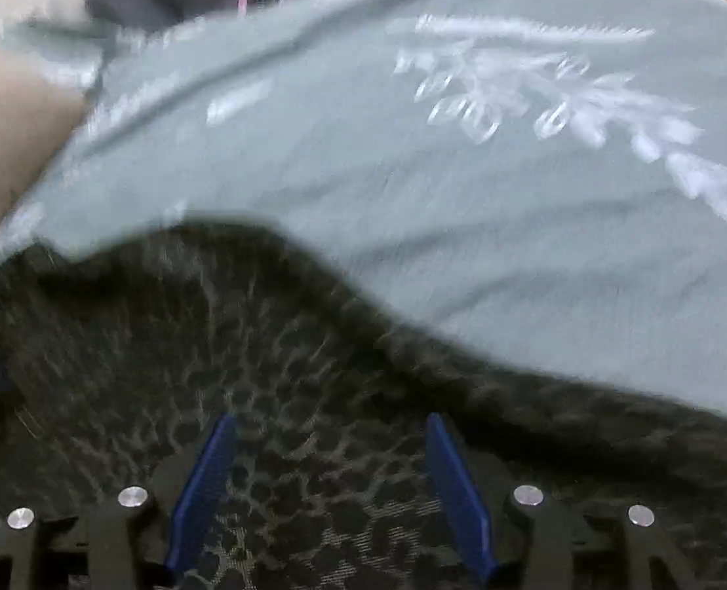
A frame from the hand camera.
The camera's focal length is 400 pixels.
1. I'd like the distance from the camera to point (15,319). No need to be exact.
It's roughly 22 cm from the lens.
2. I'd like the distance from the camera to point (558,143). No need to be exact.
It's roughly 22 cm from the lens.
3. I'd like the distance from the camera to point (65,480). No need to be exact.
It's roughly 14 cm from the lens.
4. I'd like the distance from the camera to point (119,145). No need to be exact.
It's roughly 40 cm from the lens.
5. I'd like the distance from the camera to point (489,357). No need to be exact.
It's roughly 16 cm from the lens.
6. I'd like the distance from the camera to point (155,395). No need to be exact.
It's roughly 16 cm from the lens.
